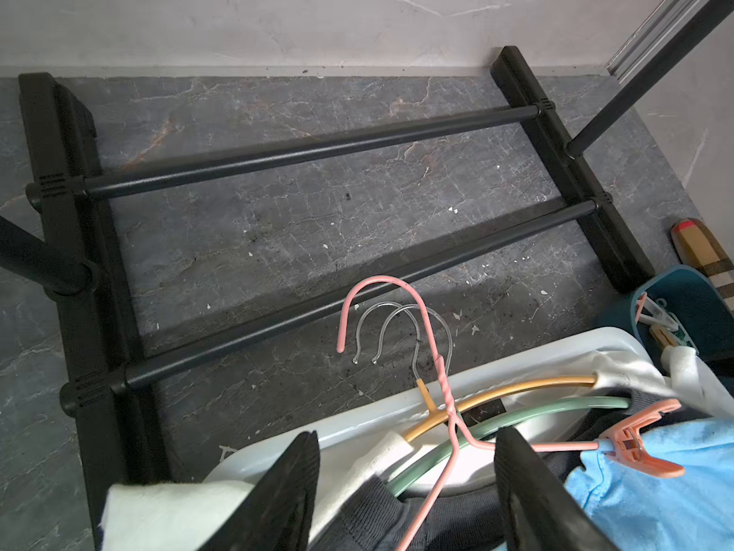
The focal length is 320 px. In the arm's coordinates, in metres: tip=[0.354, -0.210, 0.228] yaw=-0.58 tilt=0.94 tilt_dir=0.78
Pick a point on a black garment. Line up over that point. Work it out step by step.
Black garment: at (460, 531)
Where the gripper would land: (361, 441)
Offset right in the picture ≈ 0.062 m
Offset up in the picture ≈ -0.045 m
Picture right, in the arm's axes = (cos(yaw), sin(yaw)) = (cos(-0.58), sin(-0.58)) = (0.836, -0.548)
Picture up, in the arm's axes = (-sin(yaw), cos(yaw)) = (0.548, 0.836)
Move = offset right × picture right + offset up × picture up = 0.062 × (0.836, -0.548) + (-0.045) × (0.548, 0.836) = (0.027, -0.072) m
Target = tip + move = (0.354, -0.210) + (0.027, -0.072) = (0.381, -0.282) m
Length of the move = √(0.027² + (-0.072)²) = 0.077 m
Lined up to begin with (within 0.02 m)? 0.077 ≥ 0.02, so no
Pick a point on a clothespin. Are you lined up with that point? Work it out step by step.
Clothespin: at (631, 453)
Where the gripper would land: (361, 441)
Offset right in the picture ≈ 0.157 m
Offset up in the picture ≈ -0.007 m
Picture right, in the arm's axes = (cos(yaw), sin(yaw)) = (cos(-0.58), sin(-0.58)) = (0.836, -0.548)
Picture up, in the arm's axes = (-sin(yaw), cos(yaw)) = (0.548, 0.836)
Move = offset right × picture right + offset up × picture up = 0.157 × (0.836, -0.548) + (-0.007) × (0.548, 0.836) = (0.127, -0.092) m
Target = tip + move = (0.354, -0.210) + (0.127, -0.092) = (0.481, -0.302) m
Length of the move = √(0.127² + (-0.092)²) = 0.157 m
Lined up (within 0.02 m)? 0.157 ≥ 0.02, so no
